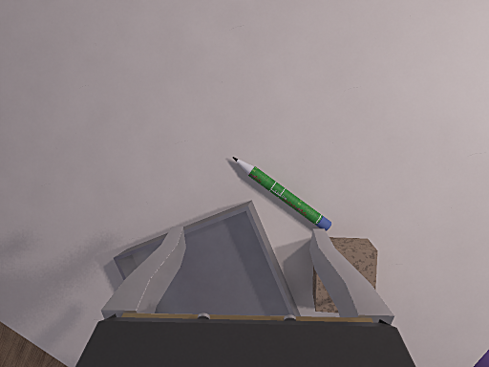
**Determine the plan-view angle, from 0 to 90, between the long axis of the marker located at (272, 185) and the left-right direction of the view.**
about 35°

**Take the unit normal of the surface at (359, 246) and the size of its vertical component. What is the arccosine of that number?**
about 89°

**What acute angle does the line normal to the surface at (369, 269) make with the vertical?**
about 0°

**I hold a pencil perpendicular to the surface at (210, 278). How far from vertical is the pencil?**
about 0°

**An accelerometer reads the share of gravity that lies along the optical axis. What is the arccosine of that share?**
about 13°

